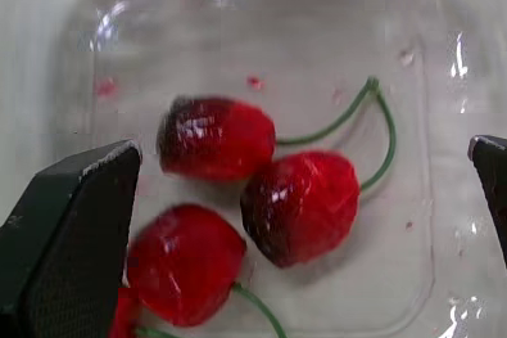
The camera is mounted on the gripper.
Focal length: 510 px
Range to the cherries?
0.130 m
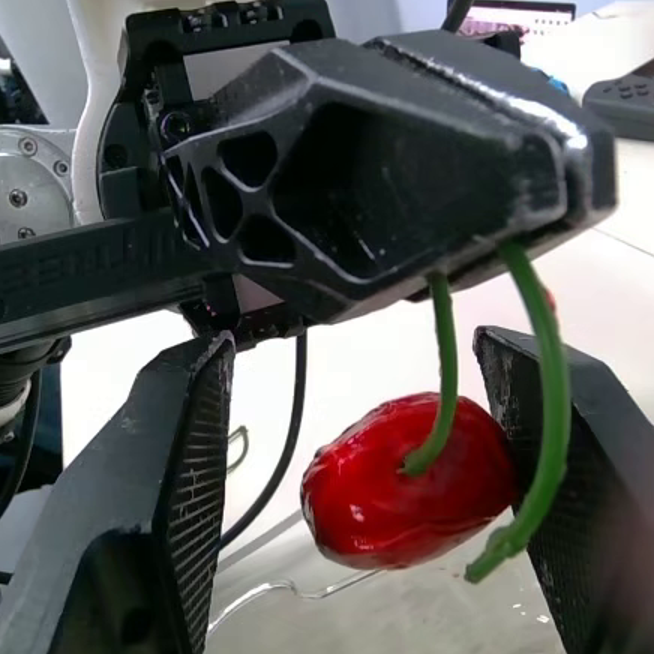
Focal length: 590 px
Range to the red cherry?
0.076 m
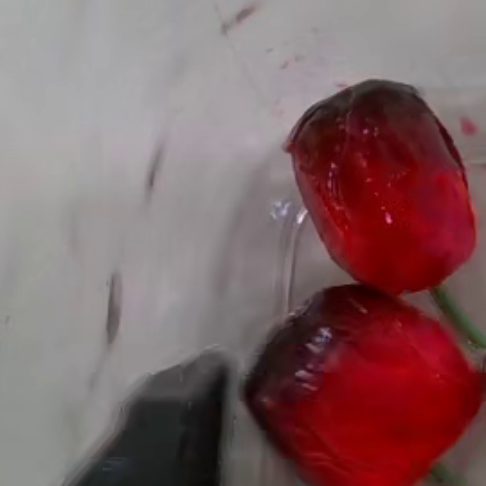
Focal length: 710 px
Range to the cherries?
0.091 m
